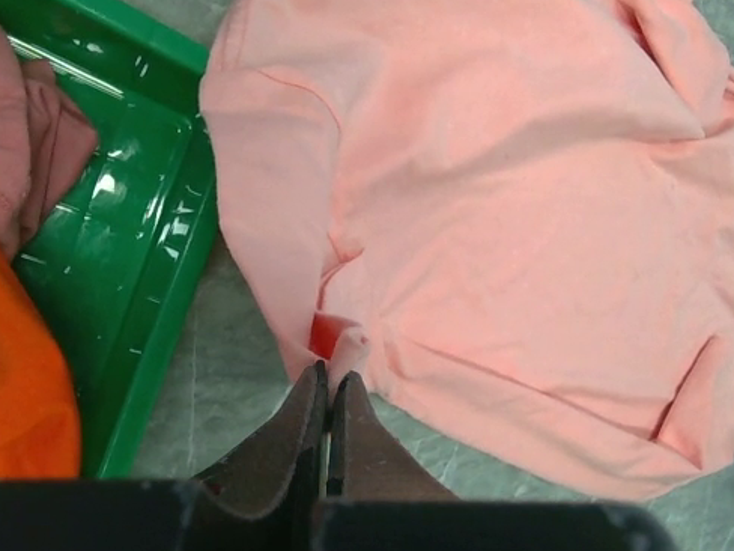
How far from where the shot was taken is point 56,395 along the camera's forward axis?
0.225 metres

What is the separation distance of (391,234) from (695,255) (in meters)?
0.304

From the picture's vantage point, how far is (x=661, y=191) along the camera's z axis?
473 mm

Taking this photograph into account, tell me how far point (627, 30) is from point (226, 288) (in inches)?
12.40

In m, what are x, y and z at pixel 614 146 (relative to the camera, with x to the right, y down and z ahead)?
(0.182, -0.094, 0.439)

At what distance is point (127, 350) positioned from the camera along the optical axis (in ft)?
0.873

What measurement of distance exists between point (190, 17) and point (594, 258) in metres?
0.316

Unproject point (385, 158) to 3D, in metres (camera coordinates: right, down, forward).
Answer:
(0.010, -0.064, 0.332)

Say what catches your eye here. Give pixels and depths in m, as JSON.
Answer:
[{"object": "pink t-shirt", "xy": [513, 203], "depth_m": 0.397}]

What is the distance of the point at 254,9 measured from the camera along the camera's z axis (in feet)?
0.879

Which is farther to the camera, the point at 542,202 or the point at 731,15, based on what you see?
the point at 731,15

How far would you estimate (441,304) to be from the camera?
37.6 centimetres

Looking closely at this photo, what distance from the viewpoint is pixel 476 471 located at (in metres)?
0.404

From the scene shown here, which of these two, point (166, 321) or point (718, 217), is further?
point (718, 217)

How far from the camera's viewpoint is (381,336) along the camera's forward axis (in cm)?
35.2

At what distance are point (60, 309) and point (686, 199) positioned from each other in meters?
0.468

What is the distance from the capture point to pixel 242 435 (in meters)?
0.321

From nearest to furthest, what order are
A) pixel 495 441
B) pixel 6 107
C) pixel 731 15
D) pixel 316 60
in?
1. pixel 6 107
2. pixel 316 60
3. pixel 495 441
4. pixel 731 15
